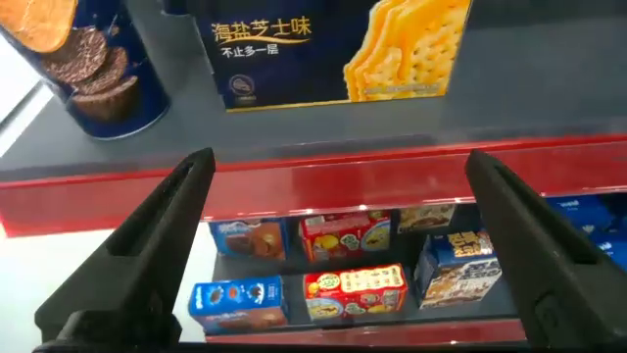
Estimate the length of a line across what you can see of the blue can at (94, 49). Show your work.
Physical size ≈ 6.4 cm
Edge pixels: (50, 87), (131, 19)
Size in pixels = √((131 − 50)² + (87 − 19)²) = 106 px
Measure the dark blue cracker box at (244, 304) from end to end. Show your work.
Physical size ≈ 13.0 cm
Edge pixels: (189, 310), (283, 300)
Size in pixels = √((283 − 189)² + (310 − 300)²) = 95 px
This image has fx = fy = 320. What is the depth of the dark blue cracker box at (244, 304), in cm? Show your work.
Distance from the camera = focal length × physical size ÷ size in pixels = 320 × 13.0 ÷ 95 = 43.8 cm
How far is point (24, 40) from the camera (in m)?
0.169
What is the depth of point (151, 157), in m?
0.207
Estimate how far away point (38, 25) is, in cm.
16.6
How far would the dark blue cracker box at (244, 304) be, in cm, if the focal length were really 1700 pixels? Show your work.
Distance from the camera = focal length × physical size ÷ size in pixels = 1700 × 13.0 ÷ 95 = 232.6 cm
